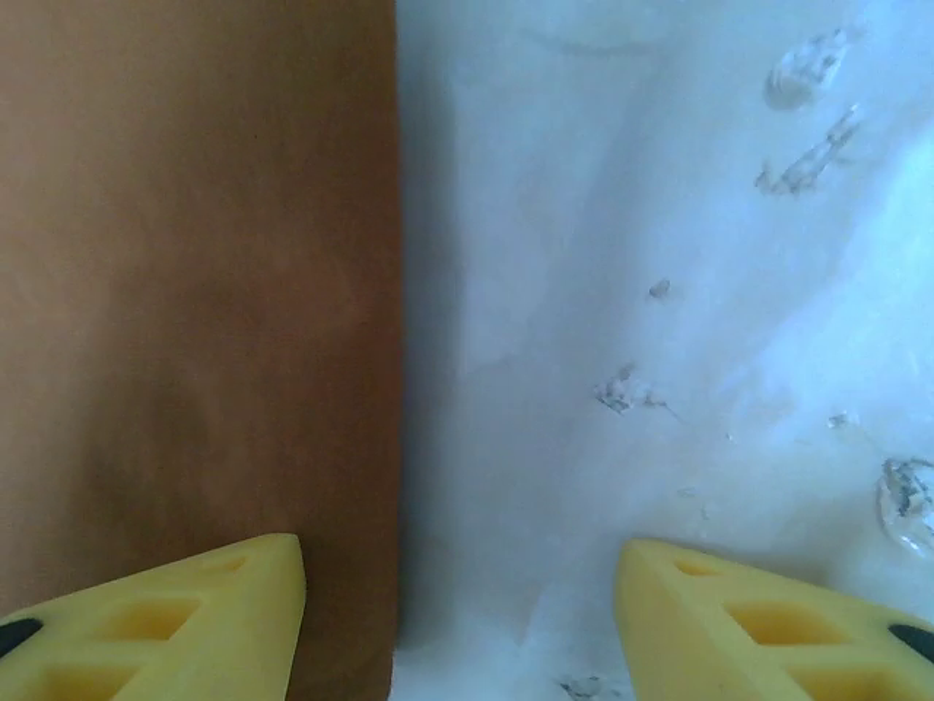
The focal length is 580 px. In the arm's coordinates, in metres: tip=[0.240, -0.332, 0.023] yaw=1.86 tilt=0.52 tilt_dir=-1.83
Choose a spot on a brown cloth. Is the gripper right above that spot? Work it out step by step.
Brown cloth: pixel (190, 292)
Where the gripper would land: (489, 535)
Offset right in the image ≈ -0.046 m
Offset up in the image ≈ 0.043 m
Image right, in the arm's axes = (cos(yaw), sin(yaw)) = (cos(1.86), sin(1.86)) = (-0.285, 0.958)
Image up, in the arm's axes = (-sin(yaw), cos(yaw)) = (-0.958, -0.285)
Move = offset right × image right + offset up × image up = -0.046 × (-0.285, 0.958) + 0.043 × (-0.958, -0.285) = (-0.028, -0.056) m
Target = tip + move = (0.240, -0.332) + (-0.028, -0.056) = (0.212, -0.388) m
Distance to move = √((-0.028)² + (-0.056)²) = 0.063 m
Lined up (within 0.02 m)? 0.063 ≥ 0.02, so no
